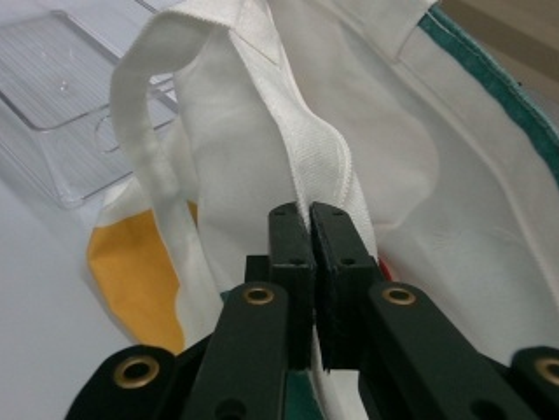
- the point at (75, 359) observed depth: 21.9cm.
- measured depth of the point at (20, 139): 30.6cm.
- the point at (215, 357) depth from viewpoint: 5.5cm.
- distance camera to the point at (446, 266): 18.8cm.
